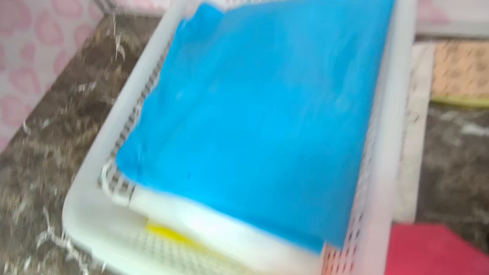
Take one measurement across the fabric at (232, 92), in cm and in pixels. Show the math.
Actual size ~ 20.2 cm
Endpoints: (160, 77), (367, 122)
Apparent size = sqrt((367 - 160)**2 + (122 - 77)**2) = 212 px
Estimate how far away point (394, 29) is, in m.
0.22
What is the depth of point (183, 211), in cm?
24.4
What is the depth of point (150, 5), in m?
0.58
